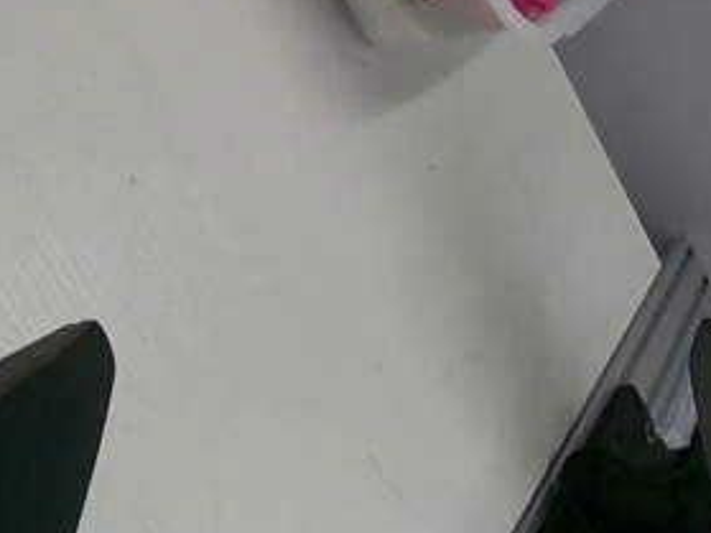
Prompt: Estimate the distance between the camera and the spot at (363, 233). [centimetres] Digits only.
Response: 51.3

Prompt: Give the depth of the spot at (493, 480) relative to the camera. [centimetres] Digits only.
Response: 54.0

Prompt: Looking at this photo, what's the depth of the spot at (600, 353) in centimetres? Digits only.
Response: 67.3

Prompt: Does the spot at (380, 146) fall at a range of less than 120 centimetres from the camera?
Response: Yes.

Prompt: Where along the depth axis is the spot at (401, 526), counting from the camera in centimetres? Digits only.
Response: 47.5

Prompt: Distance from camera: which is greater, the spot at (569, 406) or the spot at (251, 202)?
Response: spot at (569, 406)

